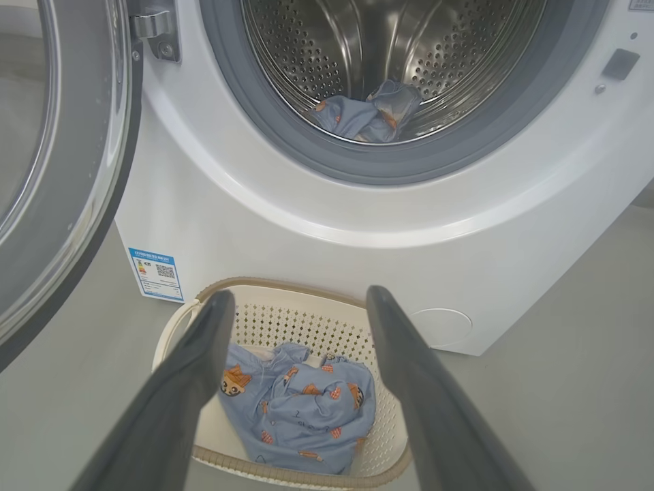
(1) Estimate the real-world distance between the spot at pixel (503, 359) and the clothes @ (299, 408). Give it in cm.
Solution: 37.7 cm
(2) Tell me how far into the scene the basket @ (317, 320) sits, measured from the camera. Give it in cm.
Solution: 48.3 cm
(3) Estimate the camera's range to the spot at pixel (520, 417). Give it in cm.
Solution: 52.1 cm
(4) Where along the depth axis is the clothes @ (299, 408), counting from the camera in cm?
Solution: 41.9 cm
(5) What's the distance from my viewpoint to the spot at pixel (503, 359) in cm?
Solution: 59.2 cm
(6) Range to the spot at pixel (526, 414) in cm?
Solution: 52.5 cm
